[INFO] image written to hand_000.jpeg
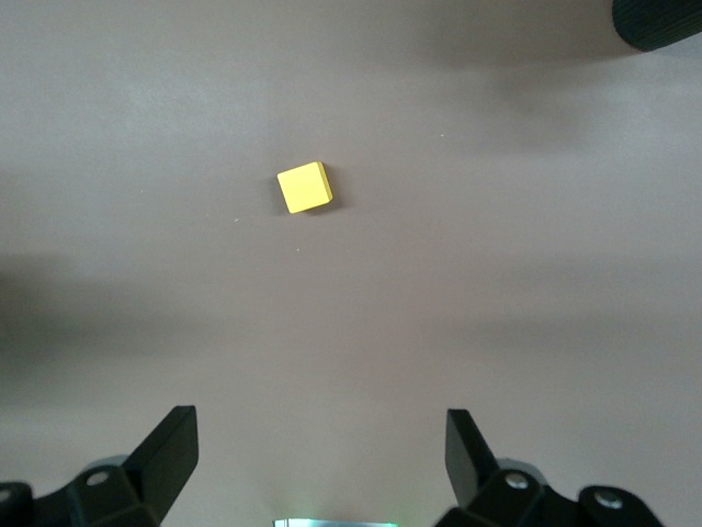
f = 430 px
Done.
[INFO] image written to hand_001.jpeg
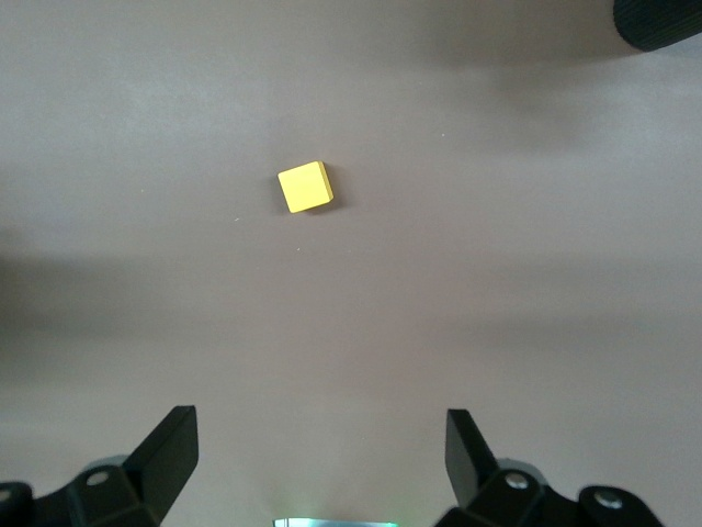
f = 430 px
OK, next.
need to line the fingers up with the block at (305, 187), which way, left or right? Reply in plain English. left
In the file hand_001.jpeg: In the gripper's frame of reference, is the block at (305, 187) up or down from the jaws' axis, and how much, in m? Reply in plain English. I'd say 0.111 m up.
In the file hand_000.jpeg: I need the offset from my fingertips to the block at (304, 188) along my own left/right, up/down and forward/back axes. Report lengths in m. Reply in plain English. Head 0.044 m left, 0.110 m up and 0.349 m forward.
